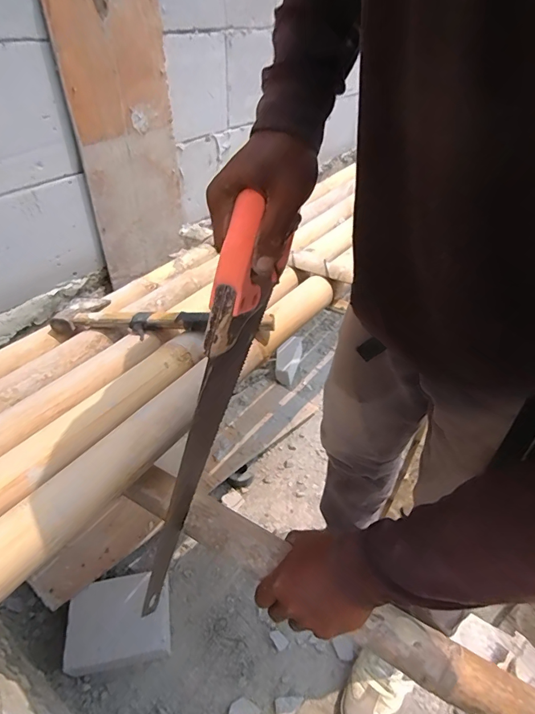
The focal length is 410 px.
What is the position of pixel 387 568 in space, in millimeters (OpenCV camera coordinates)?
(102, 181, 344)

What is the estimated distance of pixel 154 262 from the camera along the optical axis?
1013 millimetres

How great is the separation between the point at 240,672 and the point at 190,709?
0.11 meters

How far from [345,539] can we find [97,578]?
716 mm

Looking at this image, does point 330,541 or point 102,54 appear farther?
point 102,54

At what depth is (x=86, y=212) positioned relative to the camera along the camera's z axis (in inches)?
32.54

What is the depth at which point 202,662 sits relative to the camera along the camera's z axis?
2.677ft

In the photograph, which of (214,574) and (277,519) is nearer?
(214,574)

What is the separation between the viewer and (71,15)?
662mm

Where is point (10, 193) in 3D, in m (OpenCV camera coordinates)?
(-0.441, -0.279, 0.696)

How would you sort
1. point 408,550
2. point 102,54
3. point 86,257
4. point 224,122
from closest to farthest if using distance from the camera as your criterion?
point 408,550 < point 102,54 < point 86,257 < point 224,122

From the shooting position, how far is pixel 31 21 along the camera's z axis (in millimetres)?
629

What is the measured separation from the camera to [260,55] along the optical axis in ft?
3.44

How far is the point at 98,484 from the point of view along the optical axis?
16.04 inches

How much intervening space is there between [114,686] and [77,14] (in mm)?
1212

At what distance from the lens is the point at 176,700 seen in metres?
0.76

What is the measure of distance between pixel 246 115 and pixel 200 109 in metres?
0.16

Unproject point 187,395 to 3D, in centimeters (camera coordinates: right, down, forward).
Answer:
(-9.8, 4.7, 49.4)

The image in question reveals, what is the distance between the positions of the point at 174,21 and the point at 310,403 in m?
1.03

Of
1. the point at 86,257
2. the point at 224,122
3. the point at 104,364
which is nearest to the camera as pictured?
the point at 104,364

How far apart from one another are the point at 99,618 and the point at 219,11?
1.31 metres

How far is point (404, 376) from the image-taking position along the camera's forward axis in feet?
1.73
